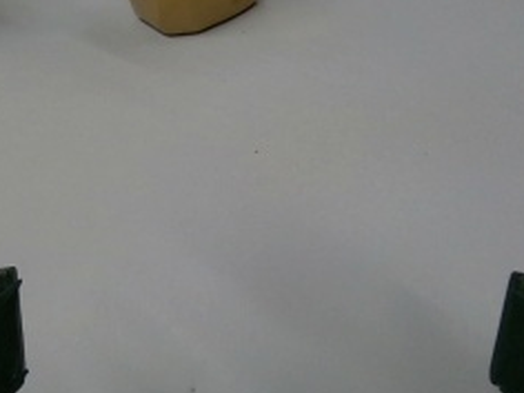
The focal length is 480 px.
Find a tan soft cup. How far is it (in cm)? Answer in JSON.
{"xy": [180, 7], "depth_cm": 28.0}
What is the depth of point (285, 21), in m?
0.284
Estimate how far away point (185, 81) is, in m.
0.259
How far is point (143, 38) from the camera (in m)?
0.300
